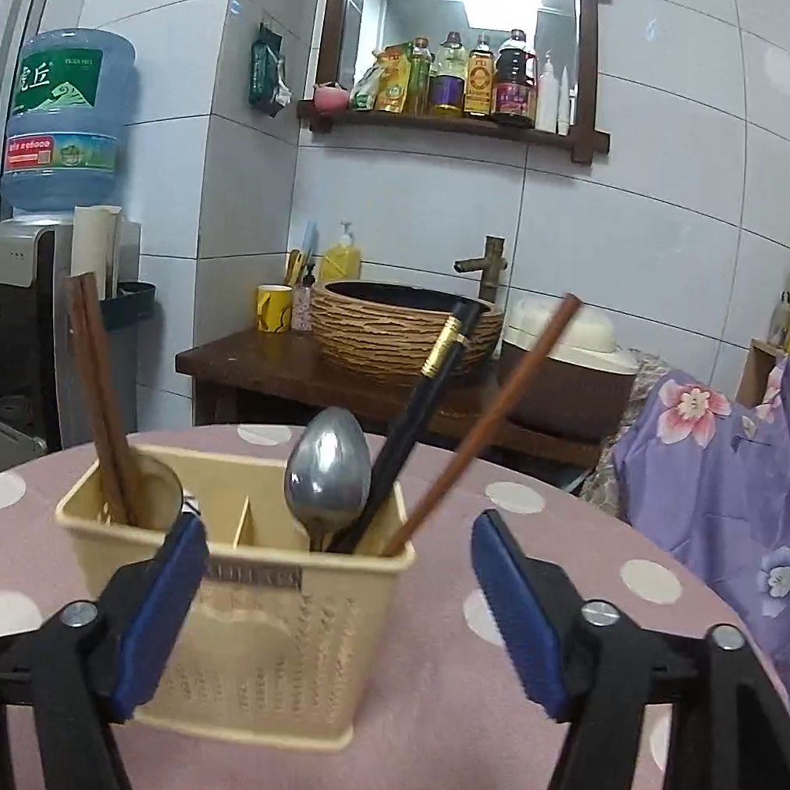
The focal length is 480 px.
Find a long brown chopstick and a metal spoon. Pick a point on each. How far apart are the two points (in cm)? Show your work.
Long brown chopstick: pixel (83, 293), depth: about 19.1 cm
Metal spoon: pixel (330, 462), depth: about 19.5 cm
Offset across the image: about 13.3 cm
Depth offset = 19.5 - 19.1 = 0.4 cm
Distance = sqrt(offset across the image^2 + depth offset^2) = sqrt(13.3^2 + 0.4^2) = 13.3 cm
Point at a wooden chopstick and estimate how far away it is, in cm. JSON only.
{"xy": [569, 307], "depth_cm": 14.8}
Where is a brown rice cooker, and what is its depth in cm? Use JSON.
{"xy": [578, 395], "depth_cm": 64.9}
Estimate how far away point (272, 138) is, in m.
1.033
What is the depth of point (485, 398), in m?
0.830
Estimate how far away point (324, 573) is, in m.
0.166
